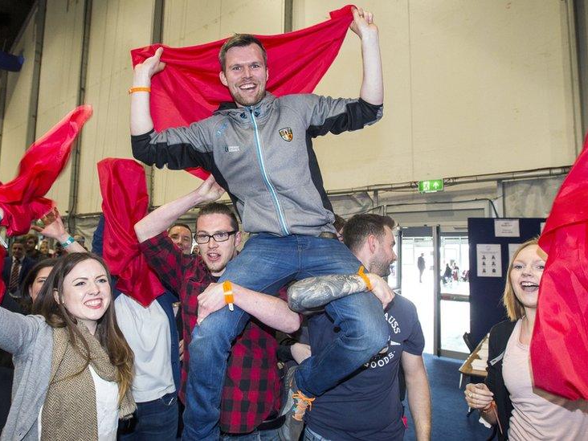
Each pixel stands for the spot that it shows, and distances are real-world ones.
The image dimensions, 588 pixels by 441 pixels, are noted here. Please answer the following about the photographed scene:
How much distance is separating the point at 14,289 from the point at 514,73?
7969 millimetres

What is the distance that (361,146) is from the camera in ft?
25.4

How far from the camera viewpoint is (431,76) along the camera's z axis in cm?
697

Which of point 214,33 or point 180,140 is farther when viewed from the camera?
point 214,33

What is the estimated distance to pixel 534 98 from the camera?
5.96 m

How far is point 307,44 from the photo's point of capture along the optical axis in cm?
236

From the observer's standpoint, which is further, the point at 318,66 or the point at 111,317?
the point at 318,66

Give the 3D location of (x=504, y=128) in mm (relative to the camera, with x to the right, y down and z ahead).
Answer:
(3123, -1363, 6208)

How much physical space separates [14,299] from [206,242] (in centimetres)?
215

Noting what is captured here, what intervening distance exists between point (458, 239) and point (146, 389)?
6.00 metres

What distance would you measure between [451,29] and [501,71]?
1.16 metres

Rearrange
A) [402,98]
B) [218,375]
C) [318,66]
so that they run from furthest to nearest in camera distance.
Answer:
1. [402,98]
2. [318,66]
3. [218,375]

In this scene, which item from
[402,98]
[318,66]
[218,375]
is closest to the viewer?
[218,375]

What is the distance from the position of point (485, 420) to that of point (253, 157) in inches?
66.5

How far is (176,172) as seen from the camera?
10792 mm

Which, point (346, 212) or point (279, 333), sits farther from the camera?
point (346, 212)

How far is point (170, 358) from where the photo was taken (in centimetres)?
249

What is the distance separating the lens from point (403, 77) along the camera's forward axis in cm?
726

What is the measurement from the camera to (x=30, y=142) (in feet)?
50.9

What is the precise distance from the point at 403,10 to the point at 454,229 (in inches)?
156

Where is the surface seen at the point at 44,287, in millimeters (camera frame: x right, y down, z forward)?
(-1078, 292, 1762)

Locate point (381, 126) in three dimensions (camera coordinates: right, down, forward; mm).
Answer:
(1573, -1701, 7506)

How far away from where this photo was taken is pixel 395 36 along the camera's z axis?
7397 millimetres
